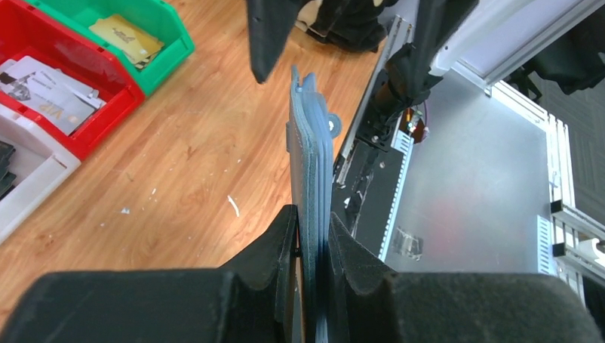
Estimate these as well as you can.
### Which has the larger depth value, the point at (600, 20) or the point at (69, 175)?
point at (600, 20)

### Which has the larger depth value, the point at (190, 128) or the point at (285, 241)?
point at (190, 128)

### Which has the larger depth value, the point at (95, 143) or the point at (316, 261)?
point at (95, 143)

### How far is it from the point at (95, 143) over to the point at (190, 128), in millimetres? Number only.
125

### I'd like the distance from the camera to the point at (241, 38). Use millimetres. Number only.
597

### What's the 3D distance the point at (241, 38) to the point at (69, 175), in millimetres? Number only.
358

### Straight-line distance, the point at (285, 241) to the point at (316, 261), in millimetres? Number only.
14

